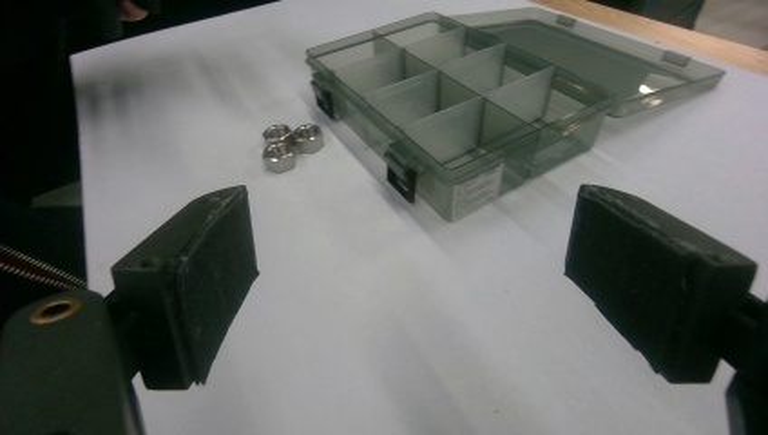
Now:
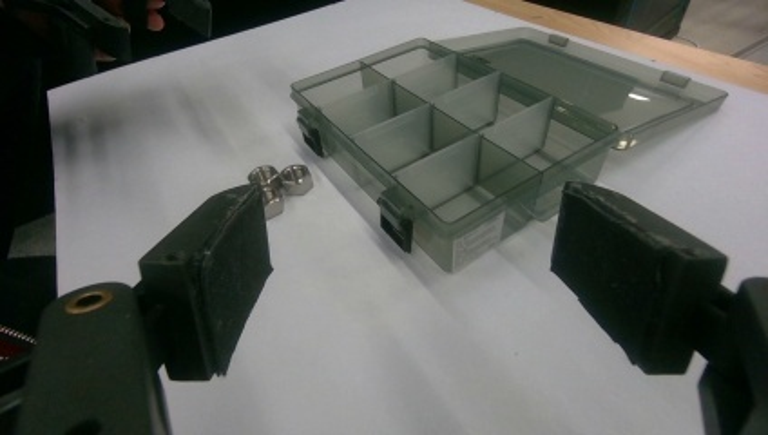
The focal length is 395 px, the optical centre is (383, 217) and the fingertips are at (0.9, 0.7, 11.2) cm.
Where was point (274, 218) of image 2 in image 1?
[287, 171]
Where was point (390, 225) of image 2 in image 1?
[395, 176]
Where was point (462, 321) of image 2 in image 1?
[459, 263]
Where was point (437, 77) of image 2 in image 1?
[446, 47]
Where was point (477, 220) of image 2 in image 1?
[476, 169]
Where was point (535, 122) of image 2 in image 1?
[537, 91]
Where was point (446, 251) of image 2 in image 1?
[446, 197]
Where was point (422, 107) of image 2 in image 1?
[430, 73]
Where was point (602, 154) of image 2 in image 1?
[597, 120]
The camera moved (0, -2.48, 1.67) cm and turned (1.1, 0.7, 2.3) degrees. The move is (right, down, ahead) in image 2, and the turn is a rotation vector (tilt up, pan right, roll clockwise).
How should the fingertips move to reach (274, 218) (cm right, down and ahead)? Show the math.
In image 1: (287, 171)
Lens distortion: small
Without the rotation = (287, 171) rotated by (-1.1, -0.7, -2.3) degrees = (280, 183)
Shift in y = 183 - 218 = -35 px
Pixels from centre = 183 - 217 = -34 px
Depth = (focal length × move down - pixels from centre × move ahead) / shift = (395 × (-2.48) - (-34) × 1.67) / (-35) = (-979.6 - (-56.78)) / (-35) = -922.82 / (-35) = 26.4 cm
Right of the camera = (x - centre x) × depth / focal length = (274 - 383) × 26.4 / 395 = -7.3 cm
Down from the camera = (y - centre y) × depth / focal length = (218 - 217) × 26.4 / 395 = 0.1 cm
From the fingertips = (right, down, depth) - fingertips = (-7.3, 0.1, 26.4) - (0.9, 0.7, 11.2) = (-8.2, -0.6, 15.2) cm
Between the fingers? no
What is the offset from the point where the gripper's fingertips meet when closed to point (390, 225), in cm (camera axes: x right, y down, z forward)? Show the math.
In image 1: (395, 176)
Lens distortion: small
Without the rotation = (395, 176) rotated by (-1.1, -0.7, -2.3) degrees = (389, 183)
Shift in y = 183 - 225 = -42 px
Pixels from centre = 183 - 217 = -34 px
Depth = (focal length × move down - pixels from centre × move ahead) / shift = (395 × (-2.48) - (-34) × 1.67) / (-42) = (-979.6 - (-56.78)) / (-42) = -922.82 / (-42) = 22.0 cm
Right of the camera = (x - centre x) × depth / focal length = (390 - 383) × 22.0 / 395 = 0.4 cm
Down from the camera = (y - centre y) × depth / focal length = (225 - 217) × 22.0 / 395 = 0.4 cm
From the fingertips = (right, down, depth) - fingertips = (0.4, 0.4, 22.0) - (0.9, 0.7, 11.2) = (-0.5, -0.3, 10.8) cm
Between the fingers? no
